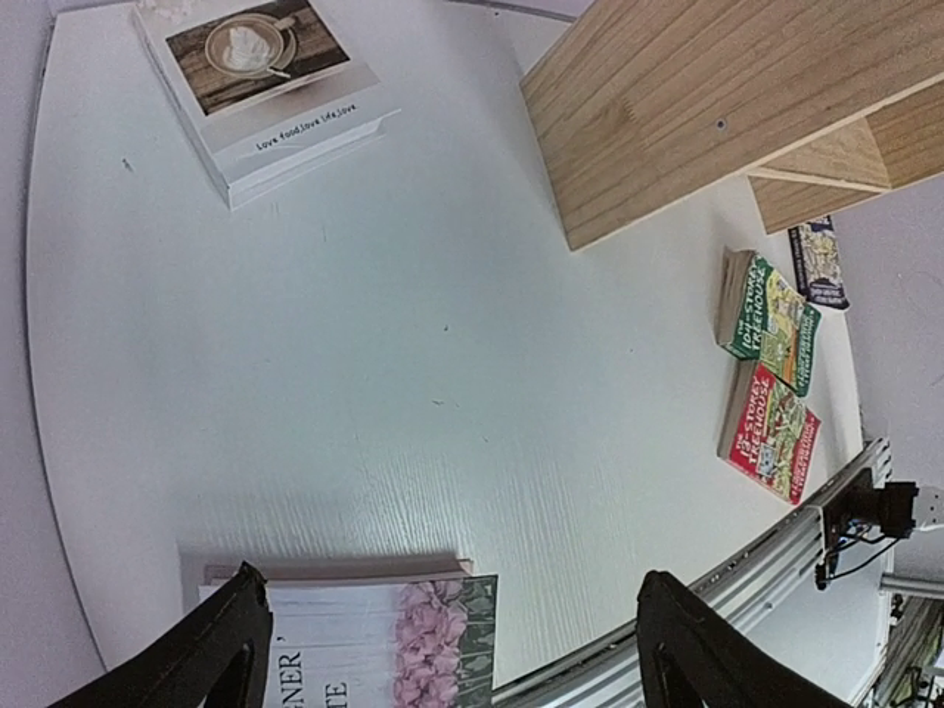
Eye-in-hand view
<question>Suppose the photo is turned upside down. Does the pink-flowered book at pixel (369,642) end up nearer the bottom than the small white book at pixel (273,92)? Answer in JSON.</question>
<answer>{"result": "no"}</answer>
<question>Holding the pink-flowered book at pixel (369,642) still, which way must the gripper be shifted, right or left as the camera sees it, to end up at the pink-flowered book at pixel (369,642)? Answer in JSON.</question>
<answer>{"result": "left"}</answer>
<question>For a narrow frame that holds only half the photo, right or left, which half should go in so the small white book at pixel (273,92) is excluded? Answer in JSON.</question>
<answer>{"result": "right"}</answer>
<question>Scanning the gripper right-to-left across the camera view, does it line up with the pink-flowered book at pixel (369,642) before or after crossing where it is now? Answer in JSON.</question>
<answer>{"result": "after"}</answer>
